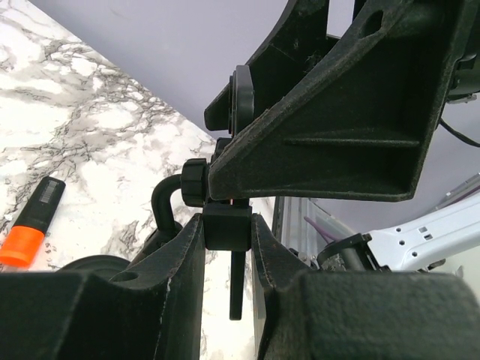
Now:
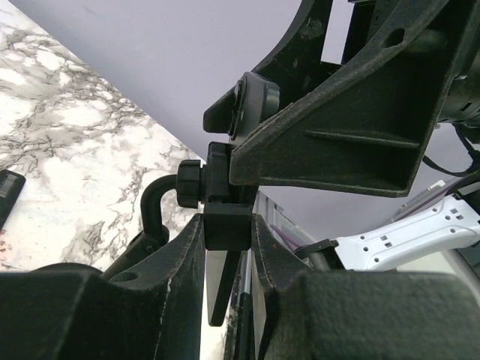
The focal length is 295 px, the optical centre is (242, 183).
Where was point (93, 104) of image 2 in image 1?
[124, 106]
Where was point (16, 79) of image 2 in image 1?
[54, 88]
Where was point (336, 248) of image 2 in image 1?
[369, 243]
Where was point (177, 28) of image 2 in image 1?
[201, 23]
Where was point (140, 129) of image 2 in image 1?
[170, 127]
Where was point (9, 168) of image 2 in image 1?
[50, 174]
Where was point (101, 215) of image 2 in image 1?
[135, 215]
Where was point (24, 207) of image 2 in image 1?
[65, 210]
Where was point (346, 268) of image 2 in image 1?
[379, 263]
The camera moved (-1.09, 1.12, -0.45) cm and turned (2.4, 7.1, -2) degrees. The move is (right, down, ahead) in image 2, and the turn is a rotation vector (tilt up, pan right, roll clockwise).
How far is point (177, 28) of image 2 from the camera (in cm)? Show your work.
In image 1: (201, 23)
Lens distortion: small
Without the rotation = (201, 23) rotated by (-2.4, -7.1, 2) degrees = (170, 33)
Shift in x = 170 − 177 = -7 px, too small to triangulate
Depth by eye ≈ 53.8 cm
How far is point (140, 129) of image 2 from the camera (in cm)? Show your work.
In image 1: (170, 127)
Lens distortion: small
Without the rotation = (170, 127) rotated by (-2.4, -7.1, 2) degrees = (132, 135)
Shift in x = 132 − 140 = -8 px, too small to triangulate
Depth by eye ≈ 54.1 cm
